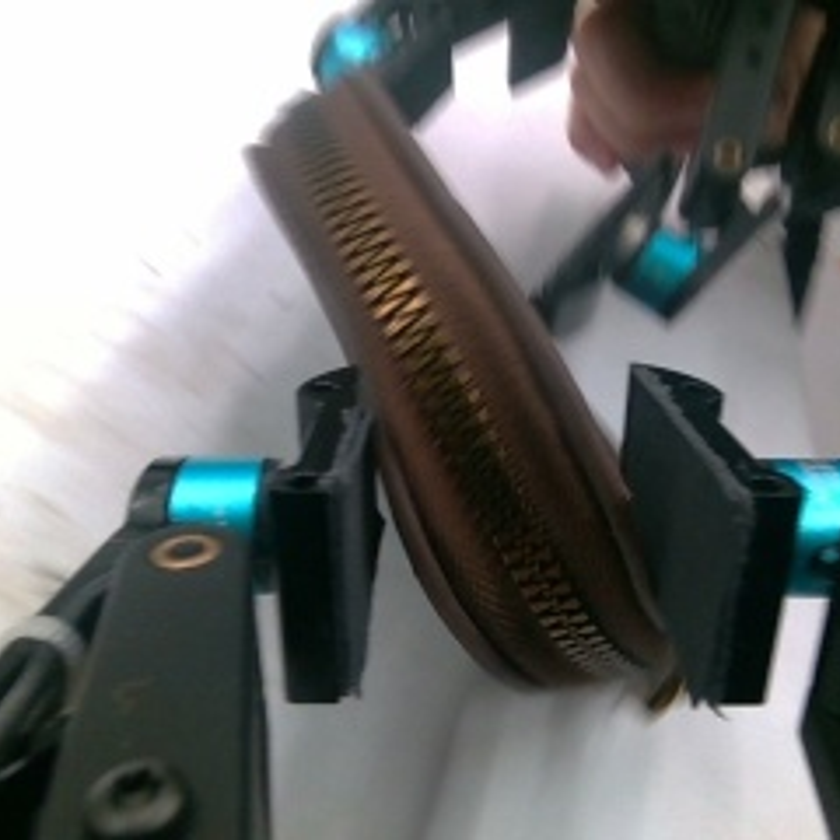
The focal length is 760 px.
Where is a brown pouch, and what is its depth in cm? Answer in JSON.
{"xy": [463, 404], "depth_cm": 9.5}
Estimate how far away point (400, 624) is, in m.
0.143
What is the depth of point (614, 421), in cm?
20.4
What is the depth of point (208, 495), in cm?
8.3
